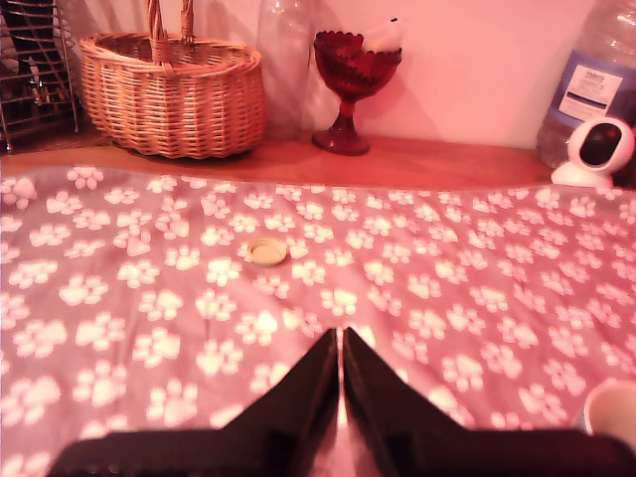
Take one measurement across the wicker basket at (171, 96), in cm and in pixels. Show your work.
Real span ≈ 21.1 cm
Edges: (84, 84), (261, 74)
Span in pixels = √((261 − 84)² + (84 − 74)²) = 177 px
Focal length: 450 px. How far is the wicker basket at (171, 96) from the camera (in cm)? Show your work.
Distance = focal length × real span ÷ span in pixels = 450 × 21.1 ÷ 177 = 53.6 cm
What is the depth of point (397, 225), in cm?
51.3
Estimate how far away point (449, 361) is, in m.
0.35
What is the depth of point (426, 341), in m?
0.36
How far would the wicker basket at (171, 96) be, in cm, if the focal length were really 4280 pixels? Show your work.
Distance = focal length × real span ÷ span in pixels = 4280 × 21.1 ÷ 177 = 510.2 cm
